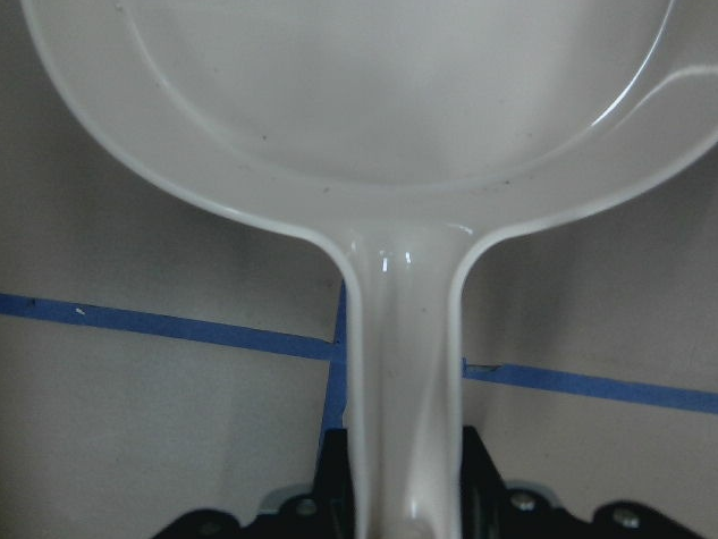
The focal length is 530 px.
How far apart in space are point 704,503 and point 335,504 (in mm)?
221

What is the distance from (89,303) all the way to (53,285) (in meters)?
0.02

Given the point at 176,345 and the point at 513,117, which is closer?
the point at 513,117

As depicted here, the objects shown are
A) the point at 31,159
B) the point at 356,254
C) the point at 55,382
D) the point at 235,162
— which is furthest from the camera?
the point at 55,382

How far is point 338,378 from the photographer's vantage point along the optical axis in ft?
0.77

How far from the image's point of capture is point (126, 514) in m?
0.26

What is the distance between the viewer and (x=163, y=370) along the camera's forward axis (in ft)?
0.78

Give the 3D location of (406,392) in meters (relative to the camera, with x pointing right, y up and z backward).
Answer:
(0.014, -0.035, -0.149)

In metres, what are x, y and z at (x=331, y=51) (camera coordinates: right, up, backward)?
(-0.010, 0.080, -0.193)

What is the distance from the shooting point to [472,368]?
232 millimetres

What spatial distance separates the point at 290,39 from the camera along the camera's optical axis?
192mm

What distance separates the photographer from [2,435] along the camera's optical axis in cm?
24.9

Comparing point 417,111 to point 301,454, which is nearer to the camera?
point 417,111

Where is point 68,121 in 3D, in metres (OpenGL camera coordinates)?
(-0.116, 0.059, -0.211)

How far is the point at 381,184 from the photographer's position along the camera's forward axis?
20.0cm

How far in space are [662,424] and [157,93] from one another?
0.822 feet

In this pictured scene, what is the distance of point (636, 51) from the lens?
0.19 meters

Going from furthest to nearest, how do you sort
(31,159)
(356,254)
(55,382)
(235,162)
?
(55,382) > (31,159) > (235,162) > (356,254)

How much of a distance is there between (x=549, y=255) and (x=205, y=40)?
0.16m

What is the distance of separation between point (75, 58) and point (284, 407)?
0.523ft

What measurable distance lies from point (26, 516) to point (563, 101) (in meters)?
0.31

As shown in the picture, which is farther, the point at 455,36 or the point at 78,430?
the point at 78,430

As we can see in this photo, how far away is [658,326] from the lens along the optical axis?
224 millimetres
